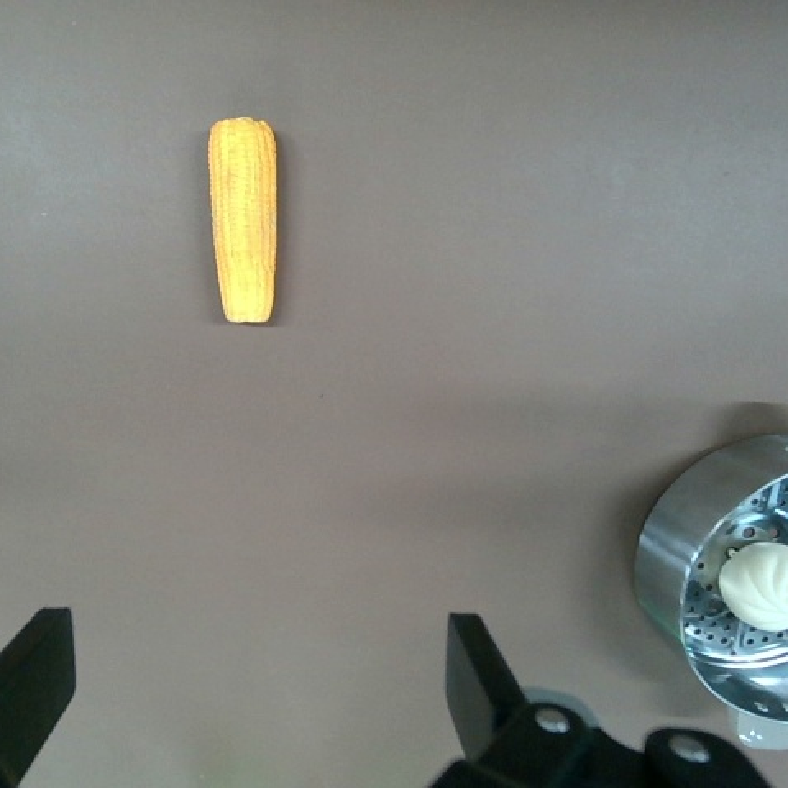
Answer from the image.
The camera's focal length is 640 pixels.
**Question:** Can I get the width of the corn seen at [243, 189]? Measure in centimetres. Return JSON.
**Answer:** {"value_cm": 4.8}

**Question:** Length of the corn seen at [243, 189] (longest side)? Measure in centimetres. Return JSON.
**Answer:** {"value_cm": 15.1}

